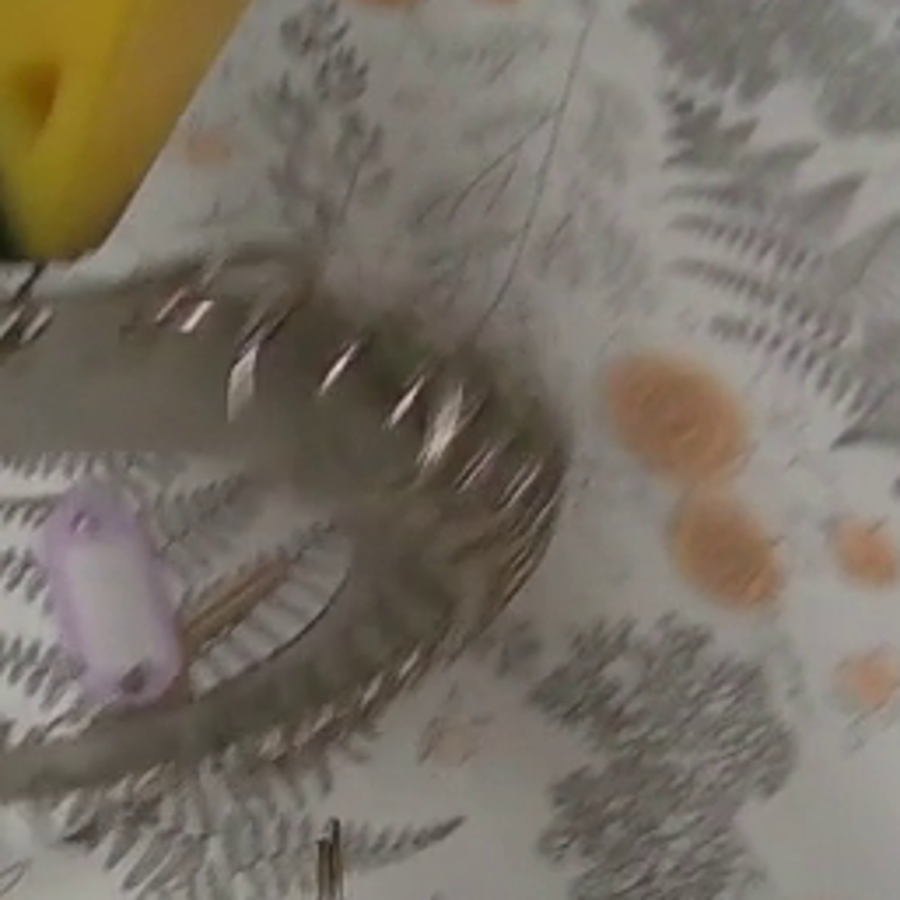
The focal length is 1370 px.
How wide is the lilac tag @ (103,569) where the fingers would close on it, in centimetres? 2.4cm
